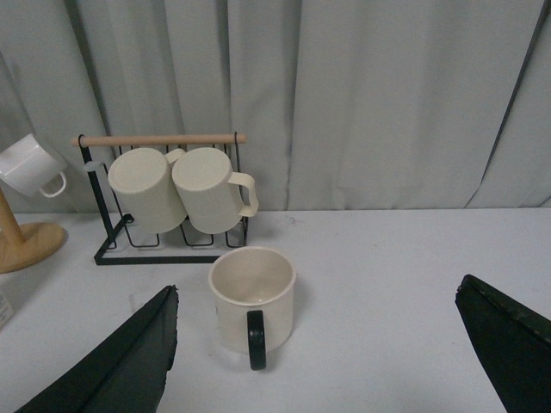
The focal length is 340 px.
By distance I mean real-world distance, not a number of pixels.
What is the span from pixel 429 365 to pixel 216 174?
0.321 metres

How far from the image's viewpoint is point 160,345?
86 millimetres

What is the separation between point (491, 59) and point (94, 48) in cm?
55.3

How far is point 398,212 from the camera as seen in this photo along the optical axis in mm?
631

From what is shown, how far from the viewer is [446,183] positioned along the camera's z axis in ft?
1.939

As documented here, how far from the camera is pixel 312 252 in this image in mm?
531

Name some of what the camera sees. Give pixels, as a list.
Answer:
- wide cream black-handled mug [252, 301]

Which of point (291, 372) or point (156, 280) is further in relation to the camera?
point (156, 280)

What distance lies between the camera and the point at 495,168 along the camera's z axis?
0.567 m

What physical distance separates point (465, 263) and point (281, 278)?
294mm

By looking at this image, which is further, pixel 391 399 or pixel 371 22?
pixel 371 22

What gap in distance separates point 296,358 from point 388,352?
103 millimetres

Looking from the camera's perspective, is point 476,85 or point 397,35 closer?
point 397,35

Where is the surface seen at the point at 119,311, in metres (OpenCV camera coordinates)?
(-0.199, 0.128, 0.434)

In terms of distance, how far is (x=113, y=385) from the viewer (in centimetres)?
6.7

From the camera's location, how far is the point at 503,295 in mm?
86

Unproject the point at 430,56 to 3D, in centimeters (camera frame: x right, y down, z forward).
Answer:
(21.4, -21.3, 46.8)

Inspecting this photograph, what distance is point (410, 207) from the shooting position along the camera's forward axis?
0.633 m
